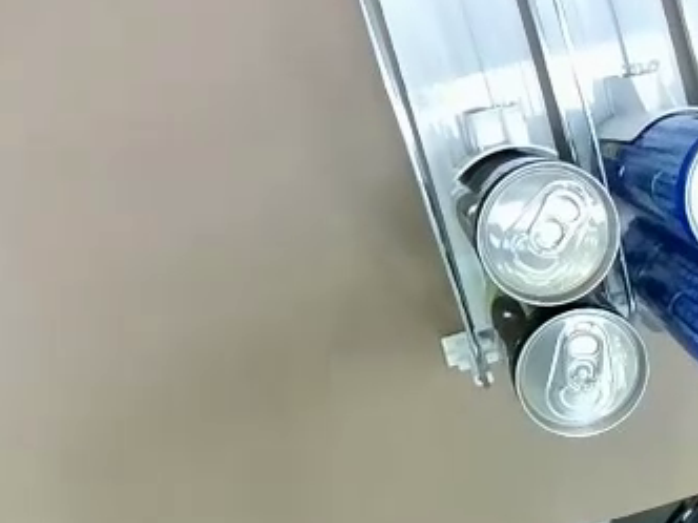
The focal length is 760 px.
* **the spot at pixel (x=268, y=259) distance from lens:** 40 cm
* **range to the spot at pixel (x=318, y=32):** 37 cm
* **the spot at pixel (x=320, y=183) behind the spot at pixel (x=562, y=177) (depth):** 13 cm
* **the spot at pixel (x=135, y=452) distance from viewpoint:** 43 cm
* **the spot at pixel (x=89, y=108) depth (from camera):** 39 cm
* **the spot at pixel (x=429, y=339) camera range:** 40 cm
